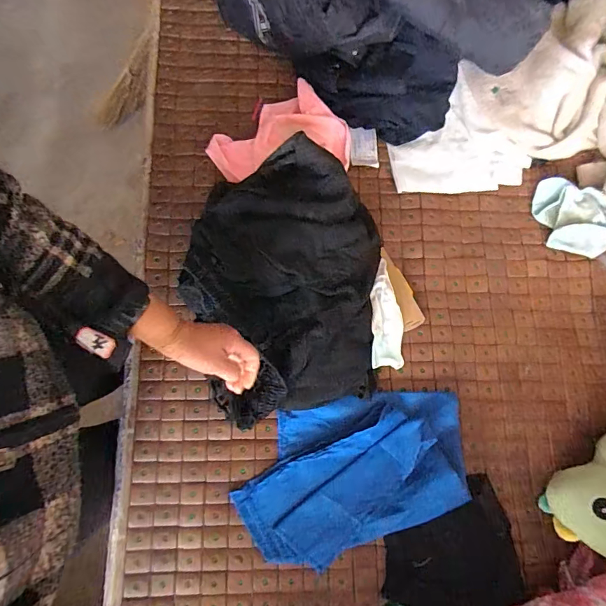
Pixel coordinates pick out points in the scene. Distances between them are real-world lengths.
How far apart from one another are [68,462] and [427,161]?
0.738 meters

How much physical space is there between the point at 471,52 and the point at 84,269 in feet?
2.299

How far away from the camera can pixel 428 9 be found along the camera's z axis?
676 millimetres

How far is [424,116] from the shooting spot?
76.0 cm

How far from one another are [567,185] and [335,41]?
18.83 inches

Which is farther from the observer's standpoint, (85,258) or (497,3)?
(497,3)

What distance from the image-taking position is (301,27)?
2.278ft

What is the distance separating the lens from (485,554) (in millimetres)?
651

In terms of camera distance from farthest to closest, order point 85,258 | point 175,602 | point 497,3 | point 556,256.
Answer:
1. point 556,256
2. point 497,3
3. point 175,602
4. point 85,258

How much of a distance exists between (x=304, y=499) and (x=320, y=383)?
0.183 metres

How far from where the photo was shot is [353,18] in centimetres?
65.5

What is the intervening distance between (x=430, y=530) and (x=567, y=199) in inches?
24.25

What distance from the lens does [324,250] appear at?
0.636m

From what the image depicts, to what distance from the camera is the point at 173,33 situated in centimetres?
82.1

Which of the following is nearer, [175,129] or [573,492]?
[573,492]

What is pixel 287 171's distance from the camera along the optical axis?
64.1cm

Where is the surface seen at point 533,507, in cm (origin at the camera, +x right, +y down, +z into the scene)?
(37.1, 32.9, 67.7)

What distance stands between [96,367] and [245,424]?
0.355m

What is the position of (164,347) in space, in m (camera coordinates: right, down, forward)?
(-0.158, 0.051, 0.479)

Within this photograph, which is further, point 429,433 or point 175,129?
point 175,129

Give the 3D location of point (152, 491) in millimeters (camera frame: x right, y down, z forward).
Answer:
(-233, 292, 651)

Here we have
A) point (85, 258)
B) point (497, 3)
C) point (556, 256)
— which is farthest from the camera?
point (556, 256)

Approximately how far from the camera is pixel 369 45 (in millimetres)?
723
